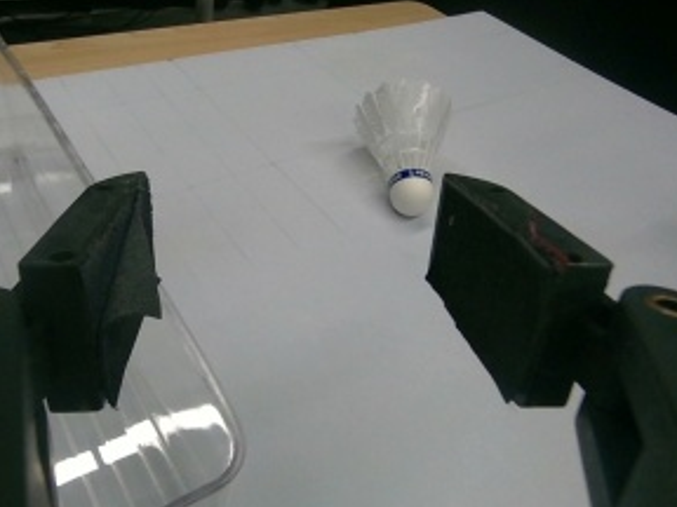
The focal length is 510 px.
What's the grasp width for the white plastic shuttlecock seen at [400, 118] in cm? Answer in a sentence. The real-world width of the white plastic shuttlecock seen at [400, 118] is close to 4.6cm.
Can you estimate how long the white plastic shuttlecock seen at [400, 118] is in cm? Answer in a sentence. The maximum extent of the white plastic shuttlecock seen at [400, 118] is roughly 7.1cm.
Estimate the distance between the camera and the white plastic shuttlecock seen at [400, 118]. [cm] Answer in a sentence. The estimated depth of the white plastic shuttlecock seen at [400, 118] from the camera is 31.1cm.
